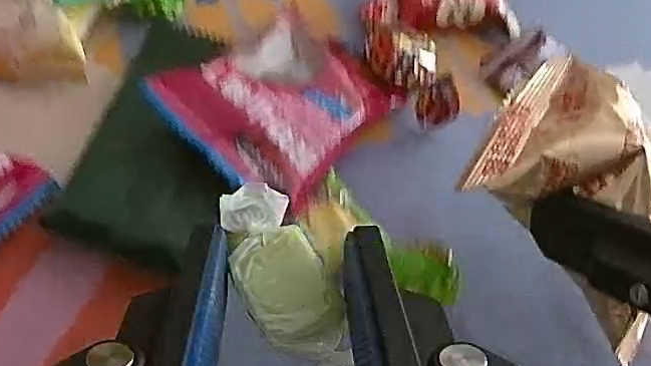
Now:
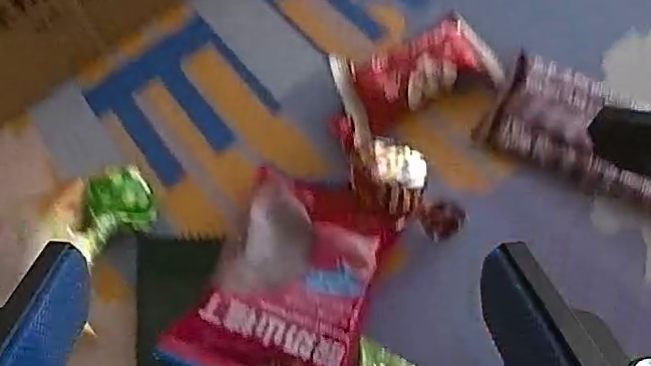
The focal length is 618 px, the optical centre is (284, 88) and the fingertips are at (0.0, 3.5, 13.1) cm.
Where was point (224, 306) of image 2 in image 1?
[225, 74]
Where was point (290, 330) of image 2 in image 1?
[276, 119]
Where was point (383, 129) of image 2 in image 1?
[408, 23]
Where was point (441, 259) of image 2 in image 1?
[424, 143]
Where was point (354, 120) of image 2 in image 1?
[385, 8]
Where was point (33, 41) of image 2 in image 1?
out of view
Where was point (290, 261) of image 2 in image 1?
[298, 72]
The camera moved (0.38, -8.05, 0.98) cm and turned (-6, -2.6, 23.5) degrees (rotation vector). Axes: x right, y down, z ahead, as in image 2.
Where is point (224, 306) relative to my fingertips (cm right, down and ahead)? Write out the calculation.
Match in image 1: (225, 74)
Lens distortion: small
Without the rotation = (225, 74) rotated by (6, 2.6, -23.5) degrees = (238, 30)
Disparity in y = 30 − 306 = -276 px
Pixels from centre = 30 − 88 = -58 px
Depth = (focal length × move down − pixels from centre × move ahead) / disparity = (618 × (-8.05) − (-58) × 0.98) / (-276) = (-4974.9 − (-56.84)) / (-276) = -4918.06 / (-276) = 17.8 cm
Right of the camera ≈ -1.8 cm
Down from the camera ≈ 6.6 cm
From the fingertips = (right, down, depth) − fingertips = (-1.8, 6.6, 17.8) − (0.0, 3.5, 13.1) = (-1.8, 3.1, 4.7) cm
Would closing now pinch that exact spot? no
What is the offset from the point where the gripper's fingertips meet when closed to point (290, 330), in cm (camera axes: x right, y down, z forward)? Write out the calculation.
Match in image 1: (276, 119)
Lens distortion: noticeable, but triangulation still works here
Without the rotation = (276, 119) rotated by (6, 2.6, -23.5) degrees = (303, 51)
Disparity in y = 51 − 330 = -279 px
Pixels from centre = 51 − 88 = -37 px
Depth = (focal length × move down − pixels from centre × move ahead) / disparity = (618 × (-8.05) − (-37) × 0.98) / (-279) = (-4974.9 − (-36.26)) / (-279) = -4938.64 / (-279) = 17.7 cm
Right of the camera ≈ 0.2 cm
Down from the camera ≈ 7.3 cm
From the fingertips = (right, down, depth) − fingertips = (0.2, 7.3, 17.7) − (0.0, 3.5, 13.1) = (0.2, 3.8, 4.6) cm
Would closing now pinch that exact spot? no
